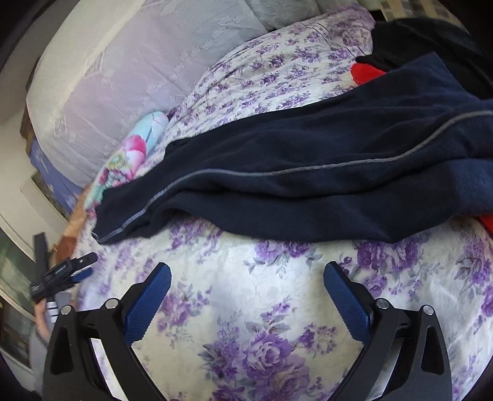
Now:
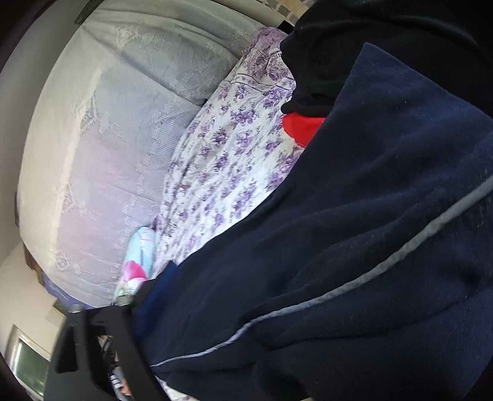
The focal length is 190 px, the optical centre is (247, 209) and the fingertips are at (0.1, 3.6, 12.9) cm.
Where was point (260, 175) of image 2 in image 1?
[315, 91]
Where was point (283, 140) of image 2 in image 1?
[342, 80]
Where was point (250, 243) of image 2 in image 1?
[303, 119]
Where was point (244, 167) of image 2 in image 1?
[298, 85]
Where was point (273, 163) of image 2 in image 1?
[329, 88]
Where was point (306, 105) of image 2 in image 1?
[378, 62]
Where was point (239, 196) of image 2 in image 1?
[290, 98]
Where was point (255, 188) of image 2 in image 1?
[308, 97]
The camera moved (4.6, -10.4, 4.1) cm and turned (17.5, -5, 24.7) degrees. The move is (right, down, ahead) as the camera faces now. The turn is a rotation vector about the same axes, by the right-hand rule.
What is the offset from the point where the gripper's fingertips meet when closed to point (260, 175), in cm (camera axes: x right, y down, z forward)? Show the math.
Match in image 1: (315, 91)
Lens distortion: too large to triangulate
Depth ≈ 28.0 cm
Right of the camera ≈ 1.9 cm
Down from the camera ≈ -5.2 cm
From the fingertips = (right, down, depth) - fingertips = (1.9, -5.2, 28.0) - (0.1, 3.6, 12.9) = (1.8, -8.8, 15.1) cm
Is that point where the fingertips would close? no
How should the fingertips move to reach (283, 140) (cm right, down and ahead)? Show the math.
Match in image 1: (342, 80)
Lens distortion: too large to triangulate
Depth ≈ 27.4 cm
Right of the camera ≈ 5.5 cm
Down from the camera ≈ -10.6 cm
From the fingertips = (right, down, depth) - fingertips = (5.5, -10.6, 27.4) - (0.1, 3.6, 12.9) = (5.4, -14.2, 14.5) cm
Is that point where the fingertips would close? no
